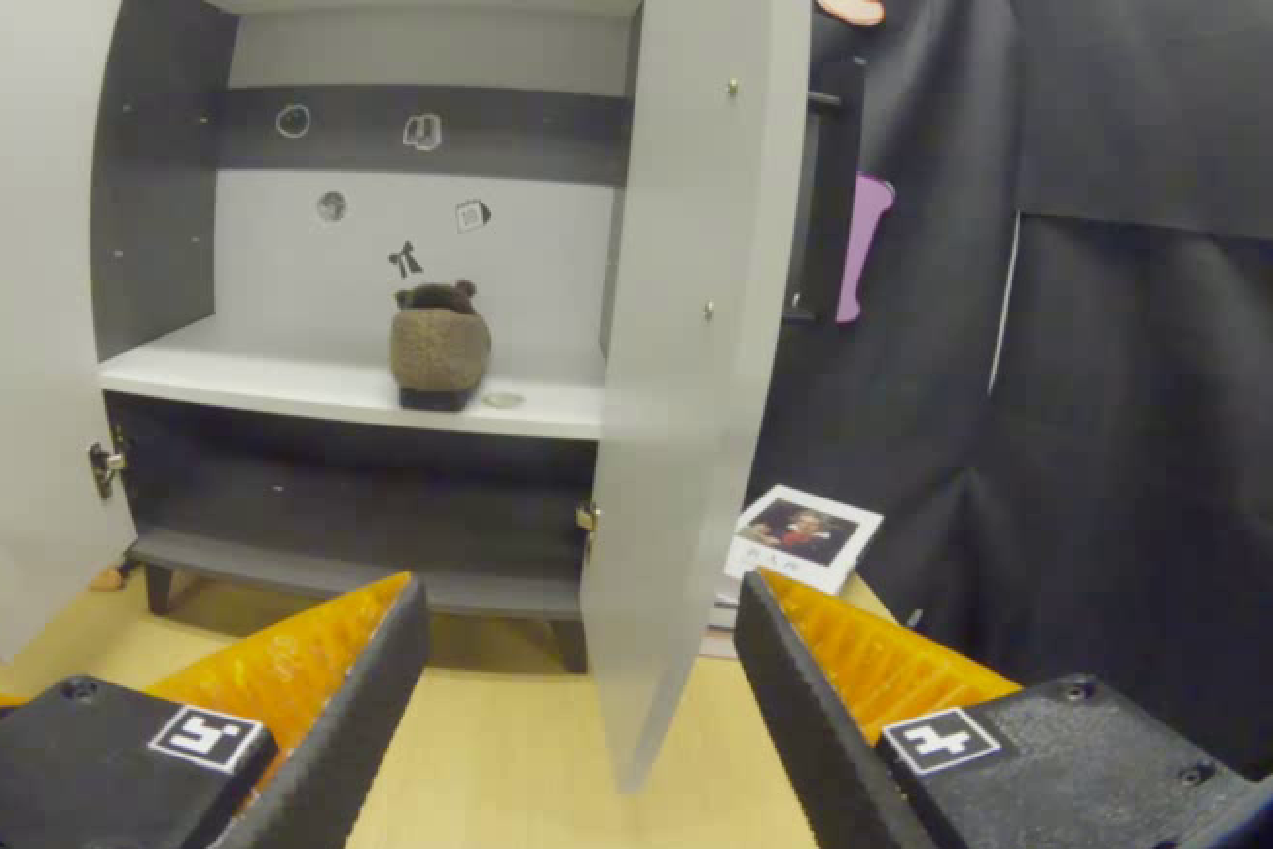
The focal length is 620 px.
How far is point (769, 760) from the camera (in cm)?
43.0
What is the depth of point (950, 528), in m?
1.139
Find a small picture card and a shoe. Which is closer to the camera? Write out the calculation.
Small picture card: at (804, 536), depth ~ 72.7 cm
Shoe: at (440, 345), depth ~ 46.9 cm
Compare the depths: 46.9 < 72.7
Closer to the camera: shoe
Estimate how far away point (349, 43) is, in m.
0.652
